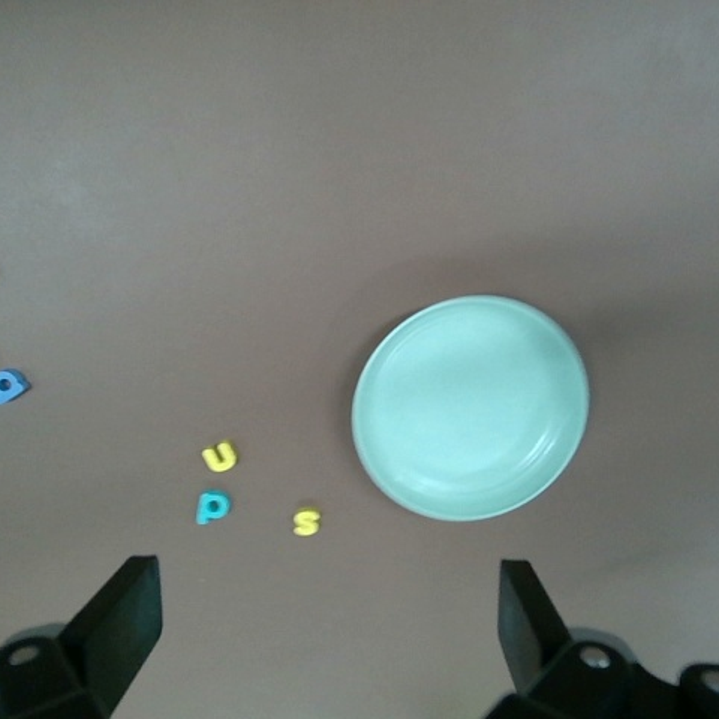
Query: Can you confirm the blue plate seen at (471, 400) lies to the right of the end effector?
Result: Yes.
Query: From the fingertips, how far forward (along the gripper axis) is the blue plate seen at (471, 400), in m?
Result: 0.339 metres along the approach axis.
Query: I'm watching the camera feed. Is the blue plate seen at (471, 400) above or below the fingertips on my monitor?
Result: The blue plate seen at (471, 400) appears above the fingertips in the image.
